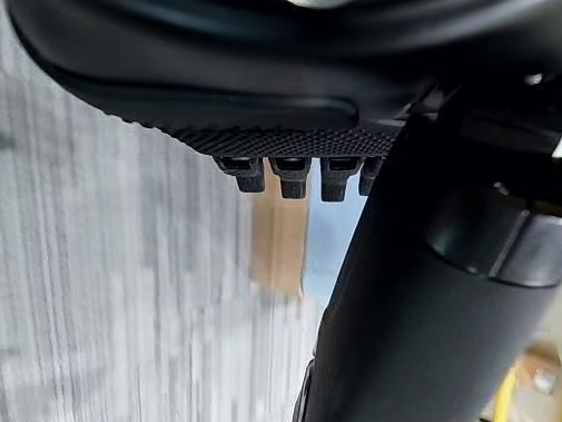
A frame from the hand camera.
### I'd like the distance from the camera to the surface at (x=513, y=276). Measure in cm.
About 4.8 cm

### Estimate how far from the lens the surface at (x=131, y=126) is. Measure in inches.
About 25.0 in

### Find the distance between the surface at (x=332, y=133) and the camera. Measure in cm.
About 8.5 cm

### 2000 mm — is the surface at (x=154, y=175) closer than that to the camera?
Yes

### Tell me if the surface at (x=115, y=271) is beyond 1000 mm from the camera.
No

